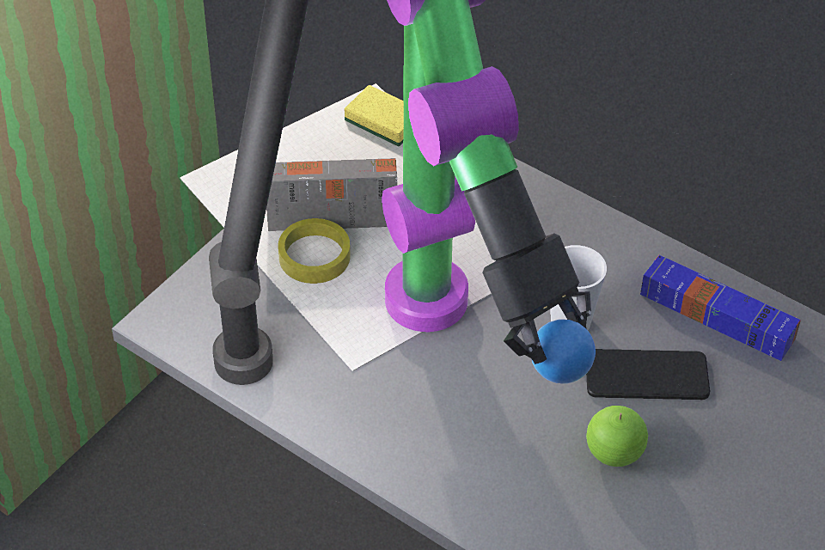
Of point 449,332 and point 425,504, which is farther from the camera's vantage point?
point 449,332

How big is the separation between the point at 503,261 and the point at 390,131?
679 mm

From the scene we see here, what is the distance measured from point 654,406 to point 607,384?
6.3 centimetres

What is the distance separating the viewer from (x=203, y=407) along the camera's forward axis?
9.752ft

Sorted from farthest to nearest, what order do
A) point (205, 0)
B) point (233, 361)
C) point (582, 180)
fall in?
point (205, 0) > point (582, 180) > point (233, 361)

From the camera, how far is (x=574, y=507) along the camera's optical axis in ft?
6.489

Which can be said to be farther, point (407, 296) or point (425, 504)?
point (407, 296)

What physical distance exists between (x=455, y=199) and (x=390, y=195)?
0.078 metres

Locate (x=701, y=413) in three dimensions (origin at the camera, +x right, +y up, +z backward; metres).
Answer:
(0.350, -0.168, -2.069)

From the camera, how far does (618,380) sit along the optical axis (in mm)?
2092

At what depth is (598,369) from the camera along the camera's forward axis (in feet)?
6.901

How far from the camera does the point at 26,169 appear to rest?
2.434m

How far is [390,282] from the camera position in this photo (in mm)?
2157

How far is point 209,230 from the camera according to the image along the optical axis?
2.935 metres

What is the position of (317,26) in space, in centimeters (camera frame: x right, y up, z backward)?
(-20.3, 53.2, -365.3)

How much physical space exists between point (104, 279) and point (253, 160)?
3.176ft

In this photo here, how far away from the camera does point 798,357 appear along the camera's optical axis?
6.987 ft

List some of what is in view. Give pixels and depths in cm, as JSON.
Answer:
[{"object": "phone", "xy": [649, 375], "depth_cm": 209.8}]
